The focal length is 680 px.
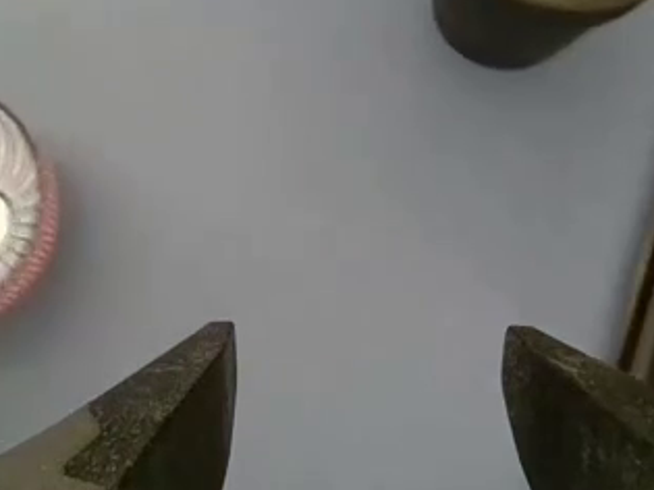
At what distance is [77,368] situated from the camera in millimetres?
333

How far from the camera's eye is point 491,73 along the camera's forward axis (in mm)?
367

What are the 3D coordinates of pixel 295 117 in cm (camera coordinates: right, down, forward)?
(-1.7, -6.8, 36.0)

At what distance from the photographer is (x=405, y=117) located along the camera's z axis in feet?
1.186

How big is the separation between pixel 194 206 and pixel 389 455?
0.520 ft

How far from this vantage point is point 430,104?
36.3 centimetres

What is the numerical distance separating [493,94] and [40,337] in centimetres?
26.7

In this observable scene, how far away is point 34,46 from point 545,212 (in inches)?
11.37

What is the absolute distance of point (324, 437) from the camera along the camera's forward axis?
1.080 feet

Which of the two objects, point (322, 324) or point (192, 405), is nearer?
point (192, 405)

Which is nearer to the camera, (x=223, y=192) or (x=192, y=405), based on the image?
(x=192, y=405)

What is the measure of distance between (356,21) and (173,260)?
0.536ft

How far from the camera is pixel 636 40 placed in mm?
372

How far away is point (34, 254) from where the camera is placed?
296mm

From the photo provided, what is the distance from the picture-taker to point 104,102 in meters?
0.359

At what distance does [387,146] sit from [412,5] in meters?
0.084

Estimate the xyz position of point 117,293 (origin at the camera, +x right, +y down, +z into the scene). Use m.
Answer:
(-0.107, 0.025, 0.340)

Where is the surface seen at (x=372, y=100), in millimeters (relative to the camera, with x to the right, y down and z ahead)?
(24, -77, 363)

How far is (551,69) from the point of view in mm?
369

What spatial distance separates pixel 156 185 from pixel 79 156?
44 mm
